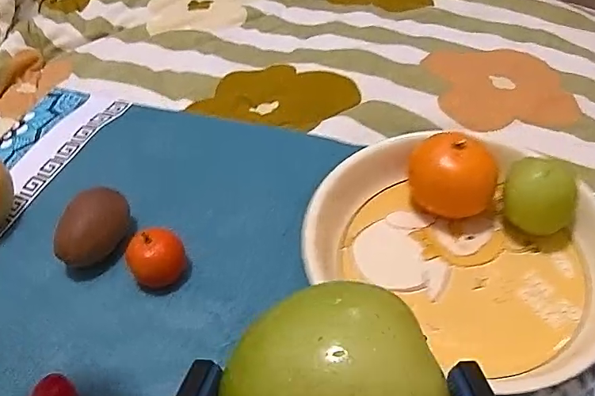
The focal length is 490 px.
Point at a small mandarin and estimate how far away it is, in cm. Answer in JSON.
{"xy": [155, 257], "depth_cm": 28.2}
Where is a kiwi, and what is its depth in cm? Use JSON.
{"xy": [92, 227], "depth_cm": 29.4}
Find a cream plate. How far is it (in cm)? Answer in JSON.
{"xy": [332, 215], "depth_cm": 30.2}
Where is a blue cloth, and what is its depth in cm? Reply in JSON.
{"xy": [213, 184], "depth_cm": 36.2}
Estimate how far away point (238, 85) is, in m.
0.803
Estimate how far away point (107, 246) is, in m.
0.301
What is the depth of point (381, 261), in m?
0.301
